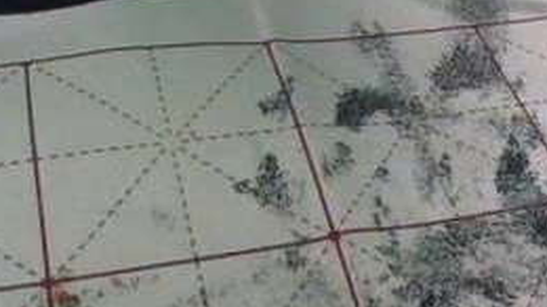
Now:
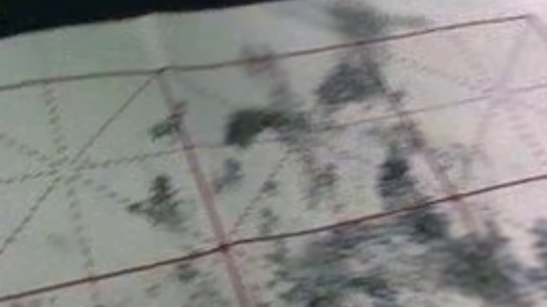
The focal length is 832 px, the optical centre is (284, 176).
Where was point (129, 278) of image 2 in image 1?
[235, 261]
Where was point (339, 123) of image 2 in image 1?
[455, 110]
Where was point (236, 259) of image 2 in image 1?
[347, 249]
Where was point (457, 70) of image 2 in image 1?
out of view
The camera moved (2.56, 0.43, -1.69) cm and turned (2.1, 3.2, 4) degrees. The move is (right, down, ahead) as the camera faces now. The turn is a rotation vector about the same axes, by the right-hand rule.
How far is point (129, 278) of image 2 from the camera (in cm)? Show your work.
Same point in image 1: (235, 261)
Lens distortion: small
Without the rotation = (235, 261) rotated by (-2.1, -3.2, -4) degrees = (195, 297)
Parallax in x = 195 - 129 = 66 px
Pixels from centre = 195 - 284 = -89 px
Depth = (focal length · move right - pixels from centre · move ahead) / parallax = (832 · 2.56 - (-89) · (-1.69)) / 66 = (2129.92 - 150.41) / 66 = 1979.51 / 66 = 30.0 cm
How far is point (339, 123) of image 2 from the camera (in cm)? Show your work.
Same point in image 1: (455, 110)
Lens distortion: small
Without the rotation = (455, 110) rotated by (-2.1, -3.2, -4) degrees = (403, 131)
Parallax in x = 403 - 339 = 64 px
Pixels from centre = 403 - 284 = 119 px
Depth = (focal length · move right - pixels from centre · move ahead) / parallax = (832 · 2.56 - 119 · (-1.69)) / 64 = (2129.92 - (-201.11)) / 64 = 2331.03 / 64 = 36.4 cm
